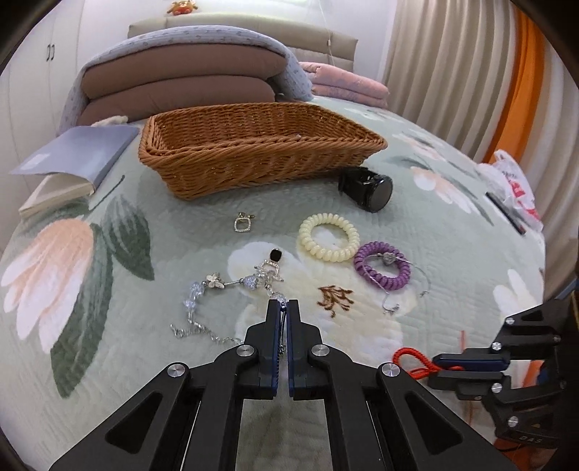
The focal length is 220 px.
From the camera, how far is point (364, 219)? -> About 22.4 cm
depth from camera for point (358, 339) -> About 13.1 cm
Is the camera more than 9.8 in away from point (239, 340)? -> No
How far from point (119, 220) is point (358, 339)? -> About 23.1 cm
